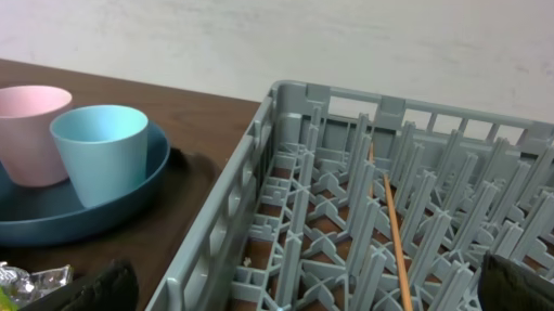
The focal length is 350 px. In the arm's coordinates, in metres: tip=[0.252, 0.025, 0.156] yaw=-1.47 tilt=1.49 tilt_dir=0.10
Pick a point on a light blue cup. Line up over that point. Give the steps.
Light blue cup: pixel (100, 131)
Spot straight below the gripper: below the image
Gap right in the image ≈ -0.187 m
Gap up in the image ≈ 0.237 m
Image right, in the arm's axes = (cos(yaw), sin(yaw)) = (cos(-1.47), sin(-1.47)) = (0.101, -0.995)
Image up, in the arm's axes = (-sin(yaw), cos(yaw)) = (0.995, 0.101)
Move = gap right · image right + gap up · image up = -0.187 · (0.101, -0.995) + 0.237 · (0.995, 0.101) = (0.217, 0.210) m
New position = tip + move = (0.252, 0.025) + (0.217, 0.210) = (0.469, 0.235) m
Distance to move = √(0.217² + 0.210²) = 0.302 m
Already lined up (within 0.02 m)? 0.302 ≥ 0.02, so no
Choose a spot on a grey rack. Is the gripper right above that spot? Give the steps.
Grey rack: pixel (323, 263)
Spot straight below the gripper: below the image
Gap right in the image ≈ 0.032 m
Gap up in the image ≈ 0.149 m
Image right, in the arm's axes = (cos(yaw), sin(yaw)) = (cos(-1.47), sin(-1.47)) = (0.101, -0.995)
Image up, in the arm's axes = (-sin(yaw), cos(yaw)) = (0.995, 0.101)
Move = gap right · image right + gap up · image up = 0.032 · (0.101, -0.995) + 0.149 · (0.995, 0.101) = (0.151, -0.017) m
New position = tip + move = (0.252, 0.025) + (0.151, -0.017) = (0.403, 0.008) m
Distance to move = √(0.151² + (-0.017)²) = 0.152 m
Lined up (within 0.02 m)? 0.152 ≥ 0.02, so no
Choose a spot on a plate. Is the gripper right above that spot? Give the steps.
Plate: pixel (59, 220)
Spot straight below the gripper: below the image
Gap right in the image ≈ -0.170 m
Gap up in the image ≈ 0.135 m
Image right, in the arm's axes = (cos(yaw), sin(yaw)) = (cos(-1.47), sin(-1.47)) = (0.101, -0.995)
Image up, in the arm's axes = (-sin(yaw), cos(yaw)) = (0.995, 0.101)
Move = gap right · image right + gap up · image up = -0.170 · (0.101, -0.995) + 0.135 · (0.995, 0.101) = (0.117, 0.183) m
New position = tip + move = (0.252, 0.025) + (0.117, 0.183) = (0.369, 0.208) m
Distance to move = √(0.117² + 0.183²) = 0.217 m
Lined up (within 0.02 m)? 0.217 ≥ 0.02, so no
